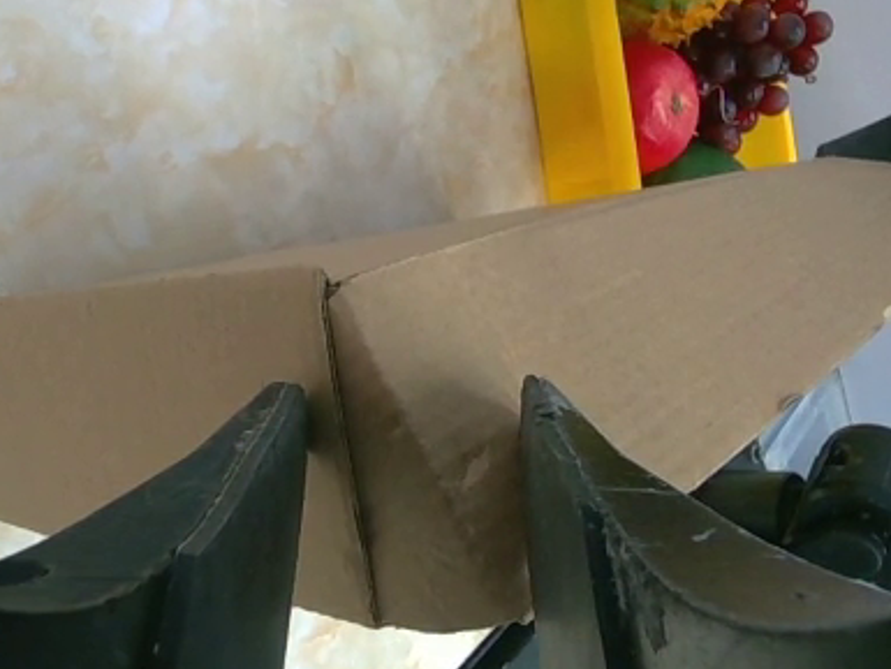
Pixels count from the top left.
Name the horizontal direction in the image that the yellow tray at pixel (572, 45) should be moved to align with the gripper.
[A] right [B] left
[B]
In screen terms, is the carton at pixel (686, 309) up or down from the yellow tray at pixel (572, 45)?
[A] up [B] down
[B]
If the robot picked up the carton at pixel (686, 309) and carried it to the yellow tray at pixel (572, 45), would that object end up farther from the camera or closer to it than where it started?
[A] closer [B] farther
[B]
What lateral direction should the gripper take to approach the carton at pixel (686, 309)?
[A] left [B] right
[B]
